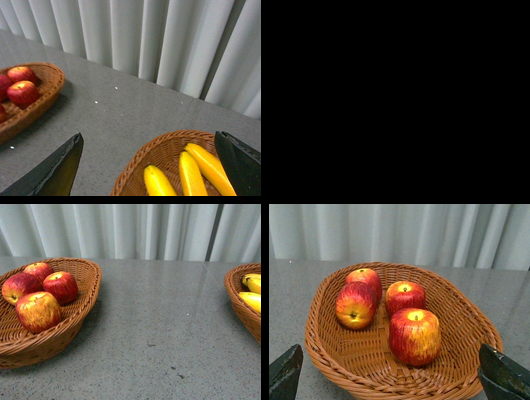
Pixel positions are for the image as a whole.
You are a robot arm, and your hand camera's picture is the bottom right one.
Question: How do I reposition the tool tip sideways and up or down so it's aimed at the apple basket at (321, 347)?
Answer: 57 millimetres left, 81 millimetres down

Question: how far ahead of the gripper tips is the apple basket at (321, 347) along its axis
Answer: 90 millimetres

